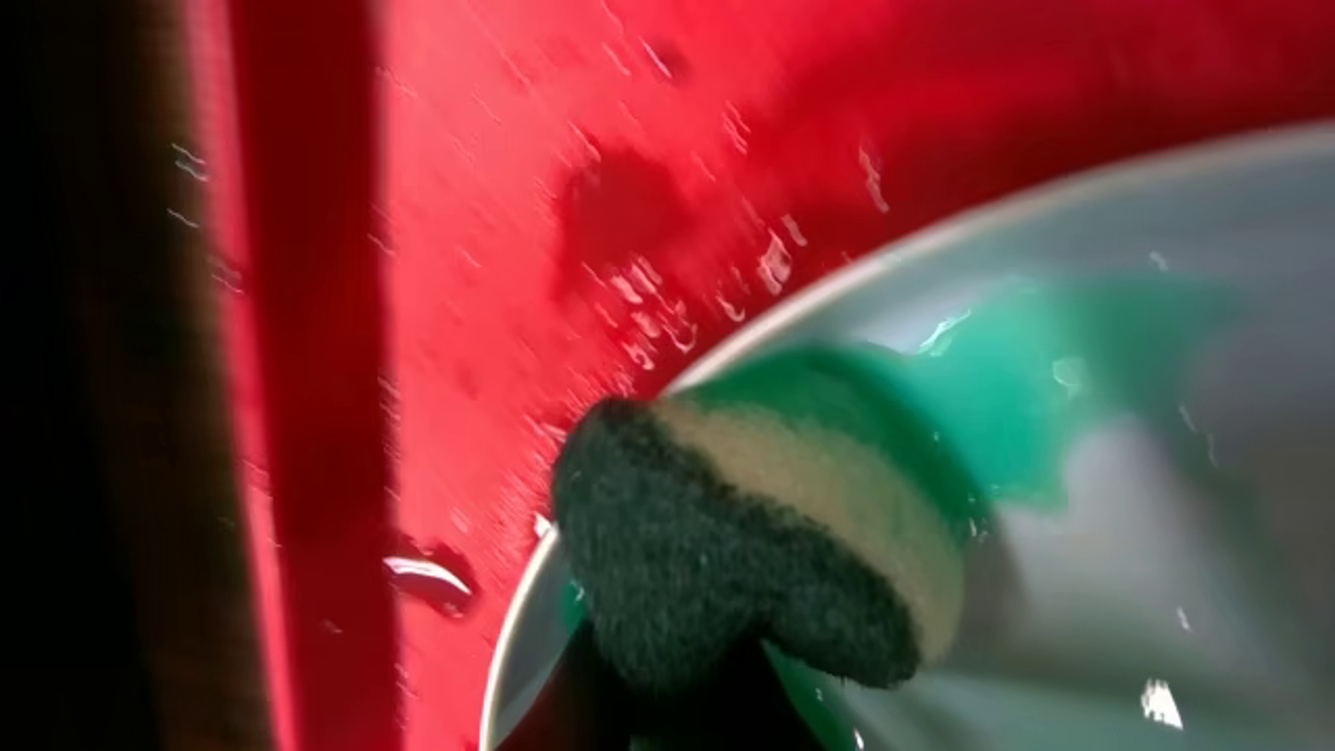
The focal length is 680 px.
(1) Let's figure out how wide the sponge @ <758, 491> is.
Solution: 1.9 in
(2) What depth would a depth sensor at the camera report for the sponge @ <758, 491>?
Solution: 2.8 in
